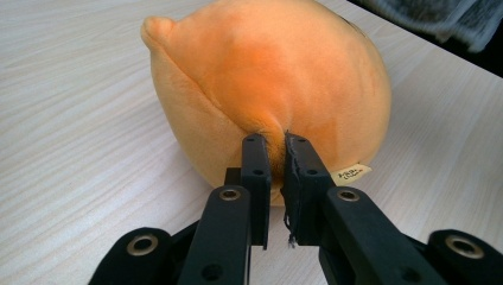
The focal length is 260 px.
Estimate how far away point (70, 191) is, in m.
0.162
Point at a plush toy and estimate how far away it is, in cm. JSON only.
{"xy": [267, 69], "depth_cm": 9.5}
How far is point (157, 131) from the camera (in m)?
0.200
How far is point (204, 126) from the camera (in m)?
0.100
